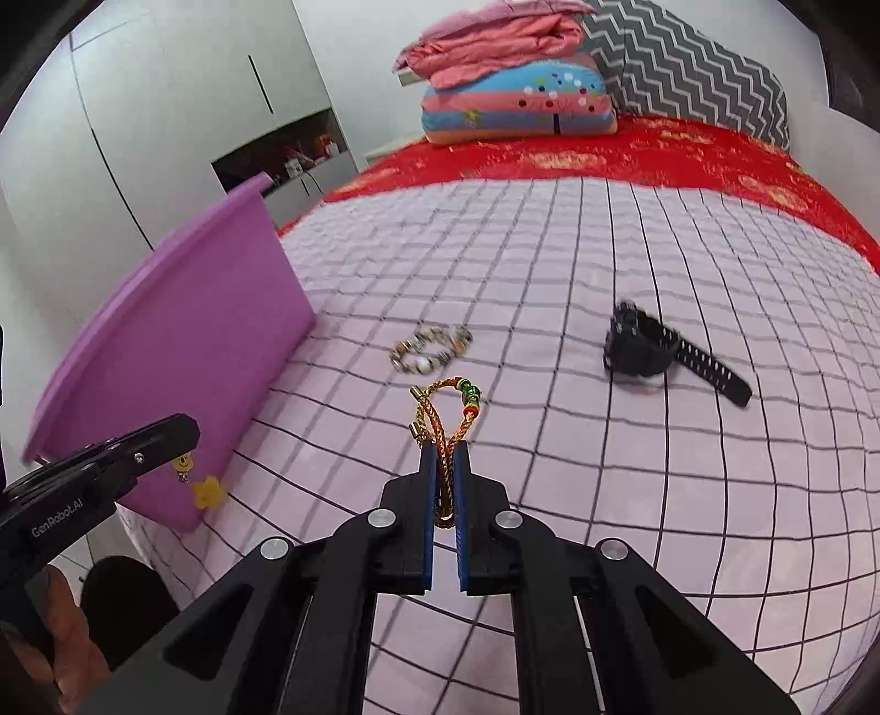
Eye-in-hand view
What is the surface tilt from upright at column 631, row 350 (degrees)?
15 deg
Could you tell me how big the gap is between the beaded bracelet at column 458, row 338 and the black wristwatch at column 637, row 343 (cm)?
12.2cm
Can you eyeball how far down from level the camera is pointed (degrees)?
44 deg
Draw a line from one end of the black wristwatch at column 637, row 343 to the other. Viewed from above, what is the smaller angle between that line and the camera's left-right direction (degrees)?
21 deg
